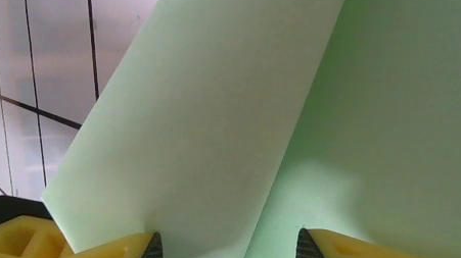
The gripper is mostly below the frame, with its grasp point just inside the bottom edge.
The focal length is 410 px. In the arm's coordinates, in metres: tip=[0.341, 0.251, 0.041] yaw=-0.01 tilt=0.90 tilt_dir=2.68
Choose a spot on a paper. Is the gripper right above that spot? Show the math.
Paper: at (175, 155)
Where the gripper would land: (309, 217)
Offset right in the picture ≈ -0.015 m
Offset up in the picture ≈ 0.021 m
Picture right, in the arm's axes = (cos(yaw), sin(yaw)) = (cos(-0.01), sin(-0.01)) = (1.000, -0.010)
Picture up, in the arm's axes = (-sin(yaw), cos(yaw)) = (0.010, 1.000)
Move = offset right × picture right + offset up × picture up = -0.015 × (1.000, -0.010) + 0.021 × (0.010, 1.000) = (-0.015, 0.021) m
Goal = tip + move = (0.341, 0.251) + (-0.015, 0.021) = (0.326, 0.272) m
Distance to move = √((-0.015)² + 0.021²) = 0.026 m
Lined up (within 0.02 m)? 0.026 ≥ 0.02, so no
